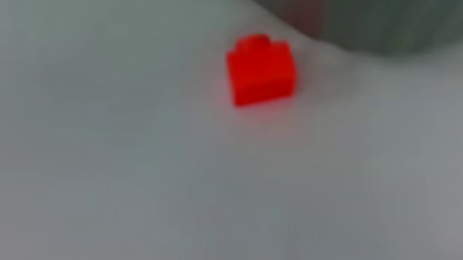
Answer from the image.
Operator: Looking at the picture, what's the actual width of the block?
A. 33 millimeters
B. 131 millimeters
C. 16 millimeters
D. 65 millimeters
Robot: C.
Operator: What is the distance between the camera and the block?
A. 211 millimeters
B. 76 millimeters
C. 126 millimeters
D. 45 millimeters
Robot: A.
